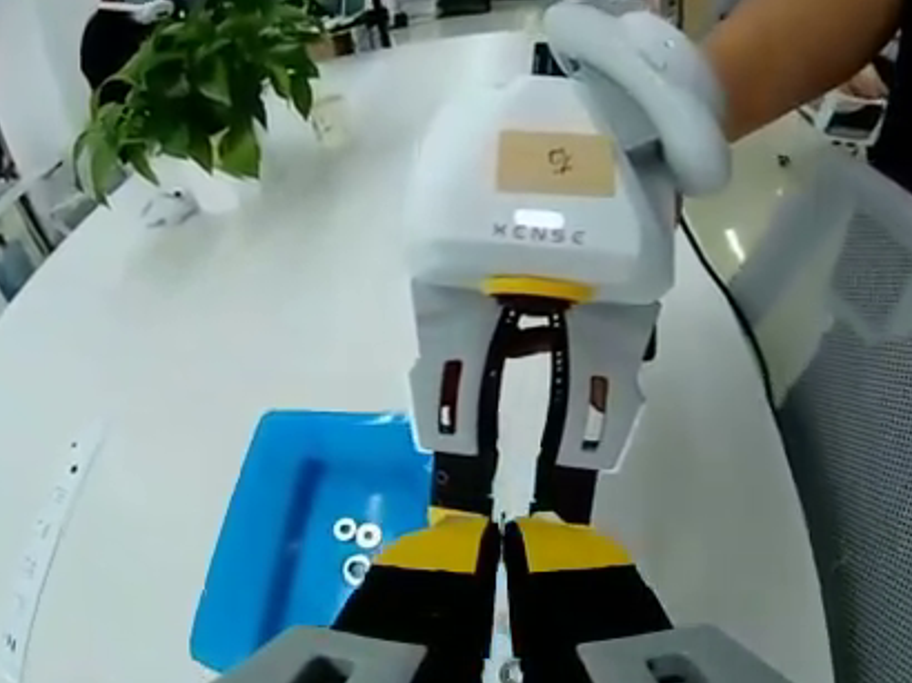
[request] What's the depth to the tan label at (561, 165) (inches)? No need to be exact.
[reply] approximately 4in
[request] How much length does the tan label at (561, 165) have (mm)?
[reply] approximately 25mm
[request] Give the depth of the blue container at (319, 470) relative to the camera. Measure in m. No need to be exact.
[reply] approximately 0.29m
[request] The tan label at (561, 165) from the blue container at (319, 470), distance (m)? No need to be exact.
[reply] approximately 0.27m
